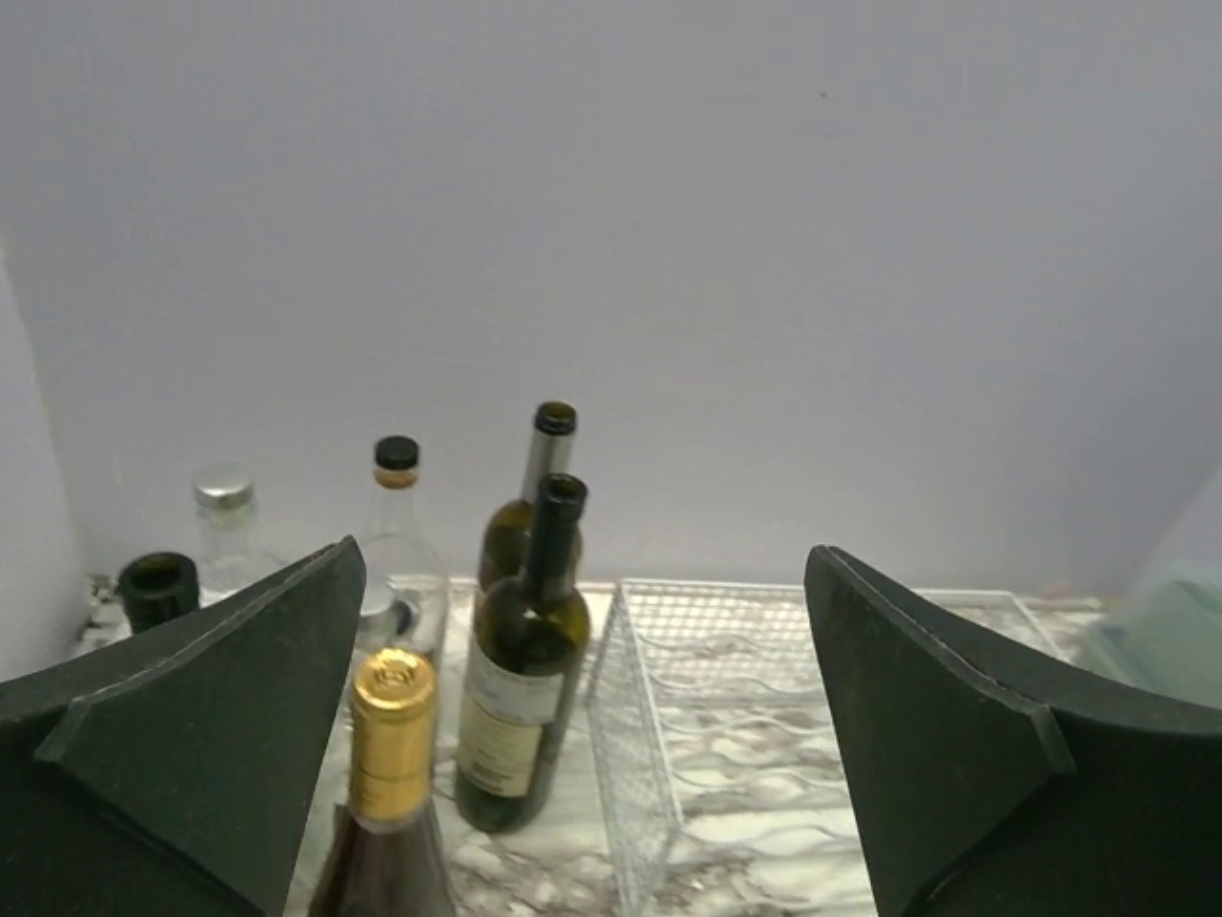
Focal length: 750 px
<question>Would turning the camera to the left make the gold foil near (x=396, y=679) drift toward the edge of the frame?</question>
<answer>no</answer>
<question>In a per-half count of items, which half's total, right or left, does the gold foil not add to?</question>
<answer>right</answer>
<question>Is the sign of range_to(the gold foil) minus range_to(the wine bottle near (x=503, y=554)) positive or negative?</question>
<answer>negative</answer>
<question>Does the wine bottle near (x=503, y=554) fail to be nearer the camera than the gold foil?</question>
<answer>yes</answer>
